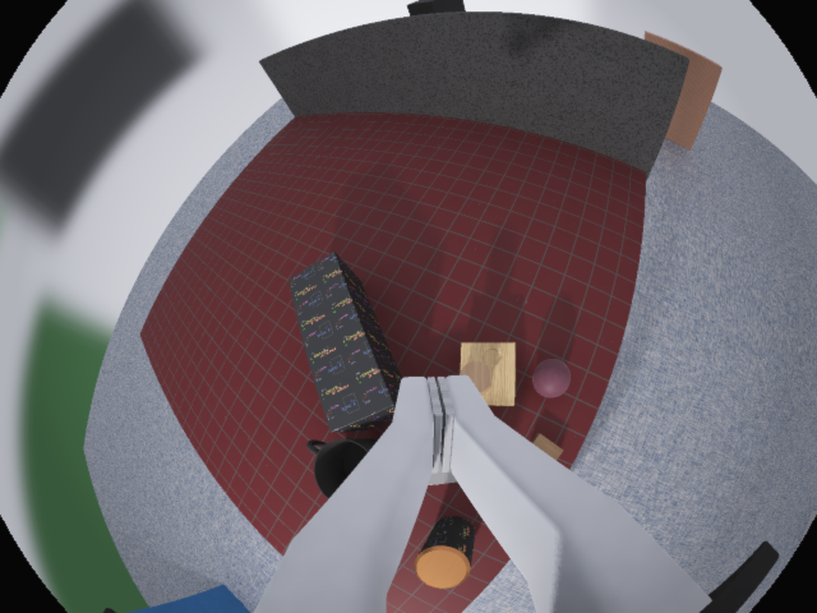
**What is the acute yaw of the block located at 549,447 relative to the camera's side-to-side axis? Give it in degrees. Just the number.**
41

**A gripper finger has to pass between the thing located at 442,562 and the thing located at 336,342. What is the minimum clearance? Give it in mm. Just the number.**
181

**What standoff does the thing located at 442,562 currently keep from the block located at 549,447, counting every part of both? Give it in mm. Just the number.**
145

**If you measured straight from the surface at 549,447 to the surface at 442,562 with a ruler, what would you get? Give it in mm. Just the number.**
214

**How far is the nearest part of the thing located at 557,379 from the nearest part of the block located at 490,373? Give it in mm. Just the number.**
27

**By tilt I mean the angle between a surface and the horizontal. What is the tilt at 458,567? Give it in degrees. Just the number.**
2

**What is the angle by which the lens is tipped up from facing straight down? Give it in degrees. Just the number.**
27

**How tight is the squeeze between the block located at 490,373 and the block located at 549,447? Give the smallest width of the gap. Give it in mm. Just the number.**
59

